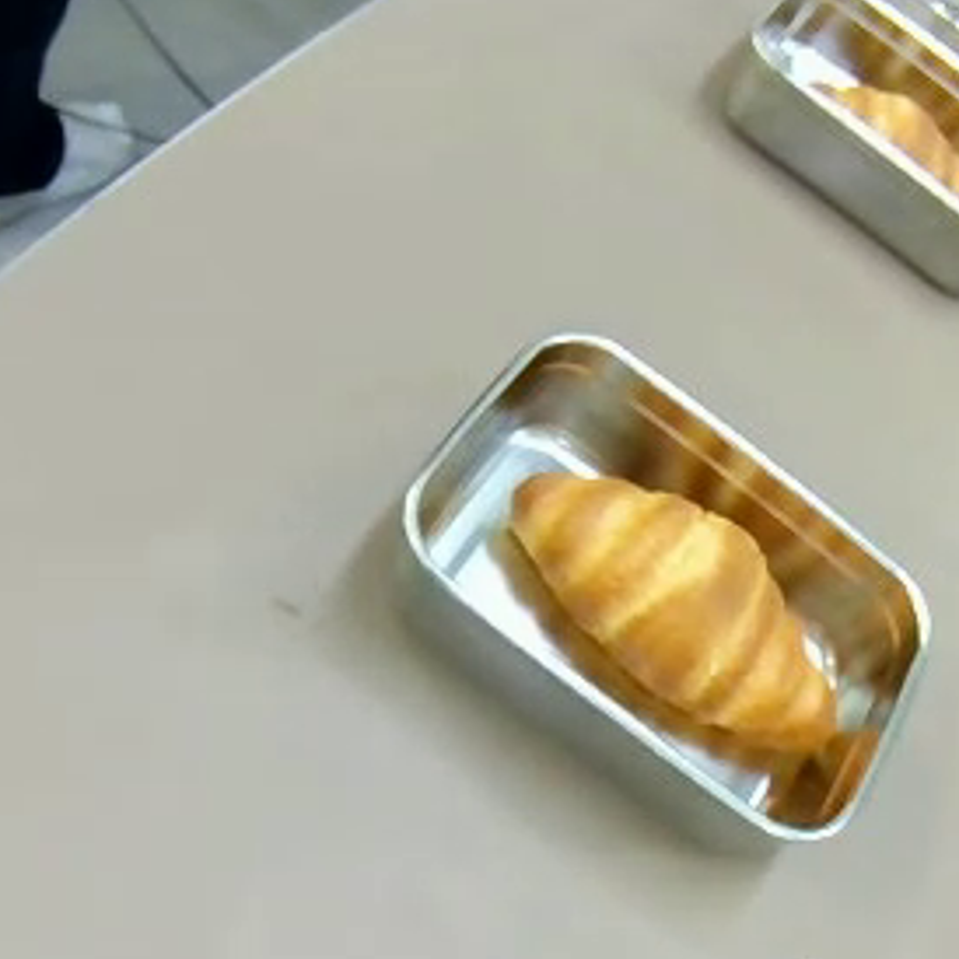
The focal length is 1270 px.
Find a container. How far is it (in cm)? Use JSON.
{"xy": [575, 404], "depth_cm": 46.7}
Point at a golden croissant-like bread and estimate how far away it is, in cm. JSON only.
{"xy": [666, 586], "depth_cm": 43.9}
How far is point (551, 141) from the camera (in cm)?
56.3
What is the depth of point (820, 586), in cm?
46.4
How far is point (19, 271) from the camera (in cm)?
45.7
